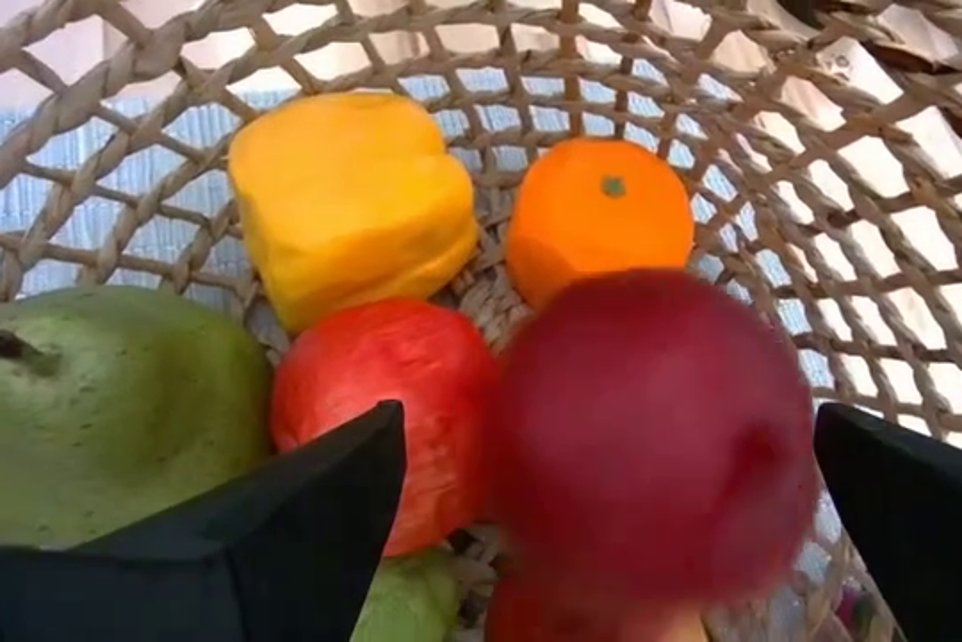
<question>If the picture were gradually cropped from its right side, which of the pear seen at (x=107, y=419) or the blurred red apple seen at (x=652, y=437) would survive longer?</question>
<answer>the pear</answer>
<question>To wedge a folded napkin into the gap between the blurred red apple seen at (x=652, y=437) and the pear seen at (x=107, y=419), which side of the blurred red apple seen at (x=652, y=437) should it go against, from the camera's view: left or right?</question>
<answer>left</answer>
